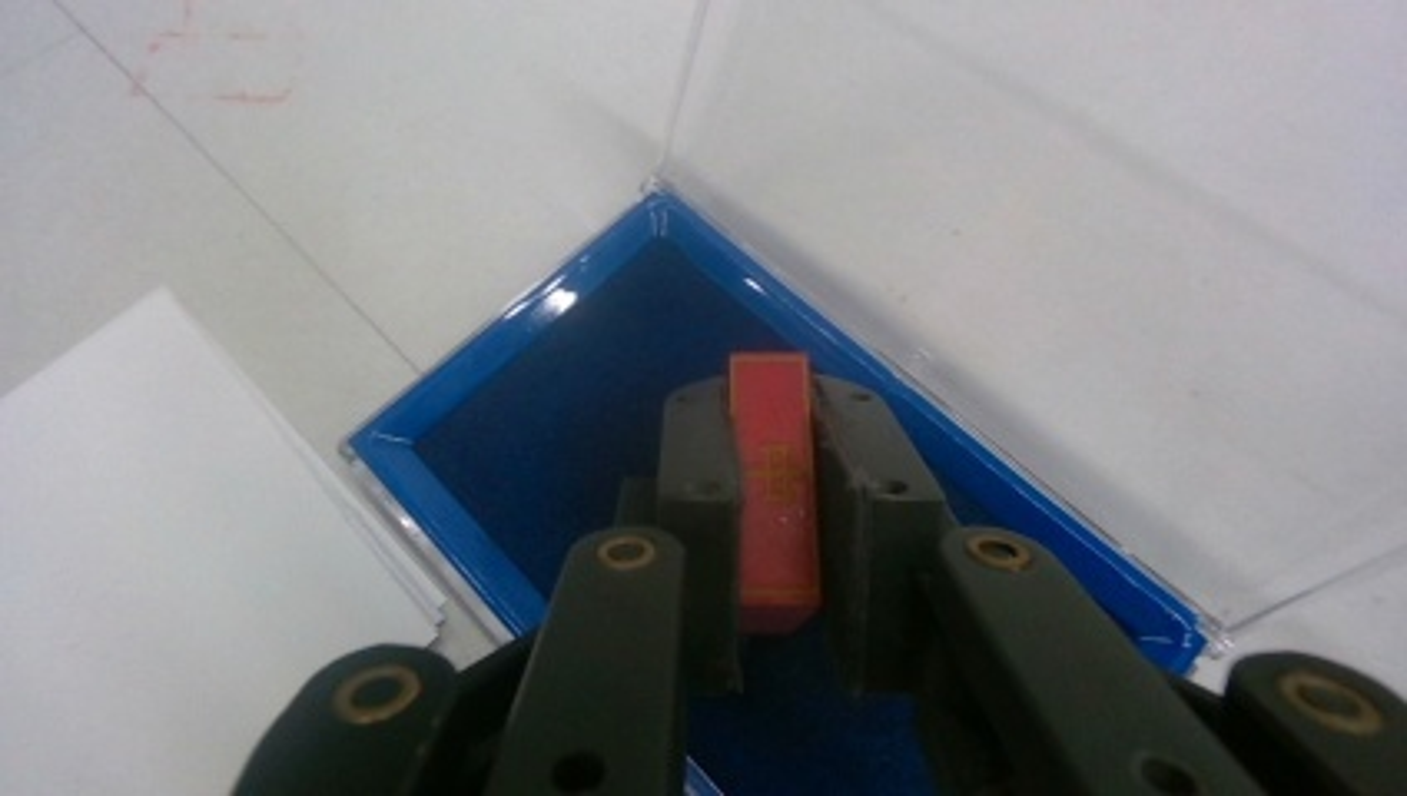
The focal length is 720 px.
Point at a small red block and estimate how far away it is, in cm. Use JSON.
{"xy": [774, 499], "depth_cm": 9.1}
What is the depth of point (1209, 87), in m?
0.19
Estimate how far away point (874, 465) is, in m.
0.08
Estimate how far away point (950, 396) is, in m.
0.15
